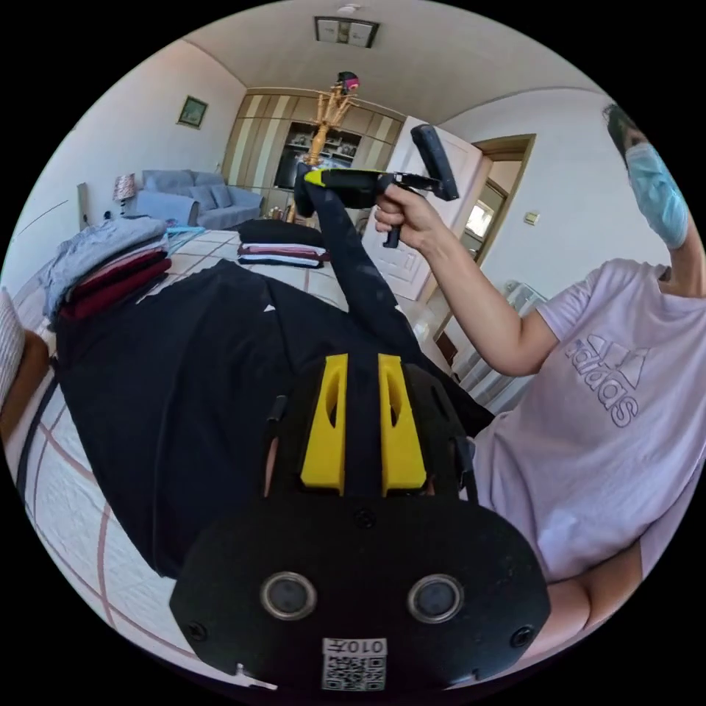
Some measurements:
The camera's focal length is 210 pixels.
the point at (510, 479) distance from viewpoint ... 0.216 m
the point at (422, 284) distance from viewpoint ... 2.339 m
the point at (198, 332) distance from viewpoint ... 0.289 m
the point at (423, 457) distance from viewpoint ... 0.067 m
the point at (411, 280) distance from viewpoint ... 2.319 m
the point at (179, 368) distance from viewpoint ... 0.233 m
